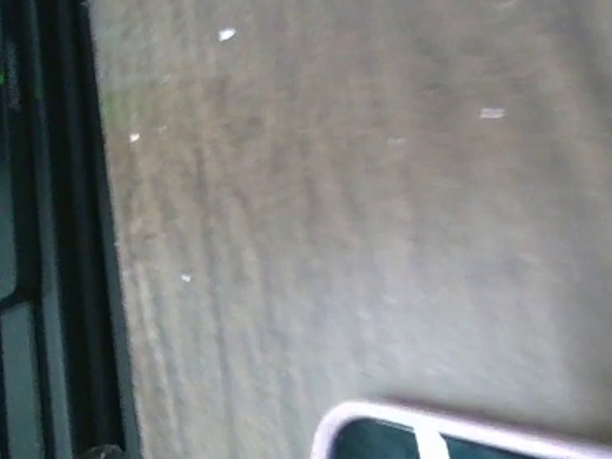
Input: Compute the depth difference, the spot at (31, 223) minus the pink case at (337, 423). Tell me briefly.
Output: By about 9.4 centimetres.
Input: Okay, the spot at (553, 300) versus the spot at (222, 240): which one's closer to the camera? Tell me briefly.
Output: The spot at (553, 300) is closer to the camera.
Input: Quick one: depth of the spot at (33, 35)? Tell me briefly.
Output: 29.3 centimetres, roughly.
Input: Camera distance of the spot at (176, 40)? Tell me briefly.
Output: 24.9 centimetres, roughly.
